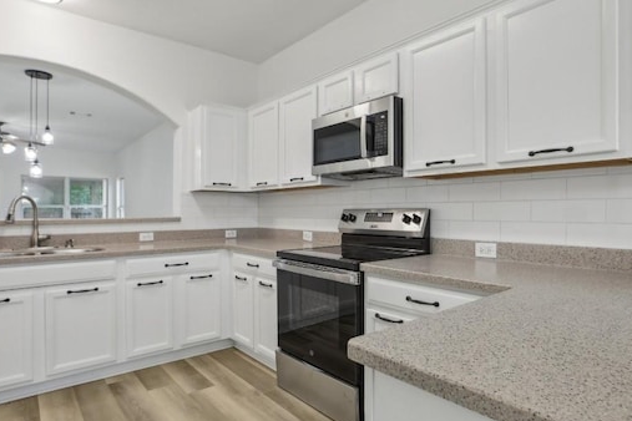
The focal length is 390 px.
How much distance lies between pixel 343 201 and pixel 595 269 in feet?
5.86

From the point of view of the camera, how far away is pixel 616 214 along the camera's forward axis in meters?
1.63

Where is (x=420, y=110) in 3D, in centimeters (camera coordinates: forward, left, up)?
(211, -57, 54)

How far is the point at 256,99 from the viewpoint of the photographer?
4165 millimetres

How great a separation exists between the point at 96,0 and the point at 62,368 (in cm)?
254

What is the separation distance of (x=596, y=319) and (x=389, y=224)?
1650 mm

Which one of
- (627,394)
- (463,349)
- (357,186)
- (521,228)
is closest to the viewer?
(627,394)

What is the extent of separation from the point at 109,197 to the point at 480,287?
31.9 ft

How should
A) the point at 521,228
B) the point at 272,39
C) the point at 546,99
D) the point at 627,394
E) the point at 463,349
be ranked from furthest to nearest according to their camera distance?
the point at 272,39, the point at 521,228, the point at 546,99, the point at 463,349, the point at 627,394

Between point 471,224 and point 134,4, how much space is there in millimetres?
2872

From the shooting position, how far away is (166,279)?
2.98m

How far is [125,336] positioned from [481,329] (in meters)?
2.68

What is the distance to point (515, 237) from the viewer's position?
1.98 meters

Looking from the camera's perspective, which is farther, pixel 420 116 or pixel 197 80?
pixel 197 80

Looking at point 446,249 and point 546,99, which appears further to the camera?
point 446,249

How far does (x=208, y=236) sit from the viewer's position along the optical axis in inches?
151

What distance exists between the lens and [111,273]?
109 inches

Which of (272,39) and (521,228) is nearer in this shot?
(521,228)

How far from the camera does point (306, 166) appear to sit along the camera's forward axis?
116 inches

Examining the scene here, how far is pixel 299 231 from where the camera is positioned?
3549 mm

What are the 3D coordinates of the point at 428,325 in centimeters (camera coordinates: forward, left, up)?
(87, -26, -26)

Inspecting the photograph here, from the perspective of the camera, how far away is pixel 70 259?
8.62 feet

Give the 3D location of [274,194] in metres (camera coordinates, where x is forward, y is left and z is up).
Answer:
(3.90, 0.39, 0.15)
